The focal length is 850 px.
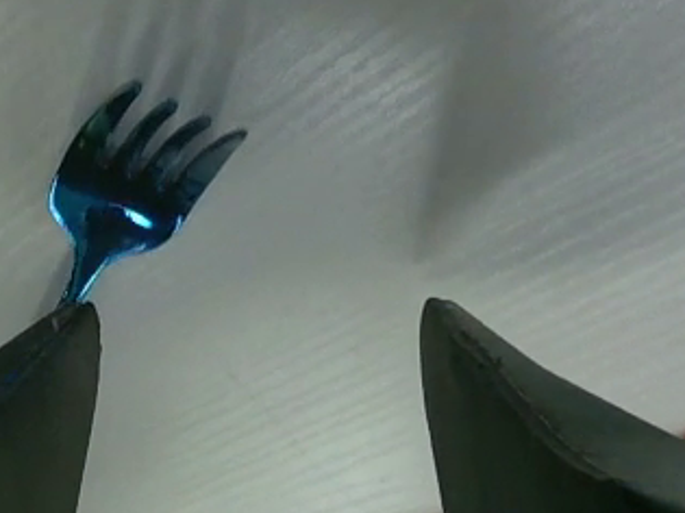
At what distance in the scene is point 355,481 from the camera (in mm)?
219

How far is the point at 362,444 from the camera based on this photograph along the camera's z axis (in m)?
0.207

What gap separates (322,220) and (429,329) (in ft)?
0.089

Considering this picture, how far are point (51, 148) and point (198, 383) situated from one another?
71 mm

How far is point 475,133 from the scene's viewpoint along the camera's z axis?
13.7 centimetres

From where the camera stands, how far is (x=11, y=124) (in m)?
0.138

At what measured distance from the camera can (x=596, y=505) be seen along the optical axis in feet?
0.243

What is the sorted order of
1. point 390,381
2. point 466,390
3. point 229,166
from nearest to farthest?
point 466,390
point 229,166
point 390,381

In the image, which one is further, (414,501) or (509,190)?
(414,501)

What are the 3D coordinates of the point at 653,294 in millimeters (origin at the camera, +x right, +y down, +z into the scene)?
(57, 7, 163)

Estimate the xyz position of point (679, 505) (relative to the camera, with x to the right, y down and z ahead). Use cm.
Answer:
(2.4, 1.8, 6.5)

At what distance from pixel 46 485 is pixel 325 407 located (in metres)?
0.091

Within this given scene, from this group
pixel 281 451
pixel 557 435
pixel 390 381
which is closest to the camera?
pixel 557 435

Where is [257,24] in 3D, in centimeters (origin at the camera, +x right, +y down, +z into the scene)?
(-1.3, -3.4, 12.3)

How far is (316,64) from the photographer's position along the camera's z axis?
0.128 m

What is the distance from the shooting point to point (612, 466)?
8.1 centimetres

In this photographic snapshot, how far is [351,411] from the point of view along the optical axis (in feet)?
0.645

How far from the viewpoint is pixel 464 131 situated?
13.7 centimetres

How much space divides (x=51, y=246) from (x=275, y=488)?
0.321ft

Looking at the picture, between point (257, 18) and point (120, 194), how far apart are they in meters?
0.043

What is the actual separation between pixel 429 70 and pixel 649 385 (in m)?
0.092

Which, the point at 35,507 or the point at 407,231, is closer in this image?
the point at 35,507
